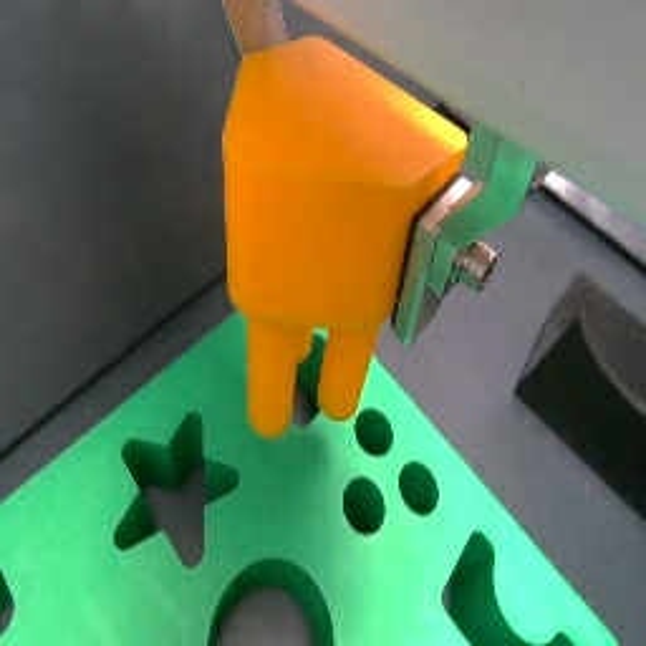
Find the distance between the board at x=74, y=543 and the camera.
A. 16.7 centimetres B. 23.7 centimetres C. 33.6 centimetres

A

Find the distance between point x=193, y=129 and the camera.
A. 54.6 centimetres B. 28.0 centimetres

B

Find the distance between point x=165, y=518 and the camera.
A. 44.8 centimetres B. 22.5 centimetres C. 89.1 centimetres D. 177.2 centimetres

B

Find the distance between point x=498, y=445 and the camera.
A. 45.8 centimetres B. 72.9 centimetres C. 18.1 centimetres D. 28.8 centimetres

D

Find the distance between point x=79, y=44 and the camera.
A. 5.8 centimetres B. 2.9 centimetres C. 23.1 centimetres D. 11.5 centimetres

C

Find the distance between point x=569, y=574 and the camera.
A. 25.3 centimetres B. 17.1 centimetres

A

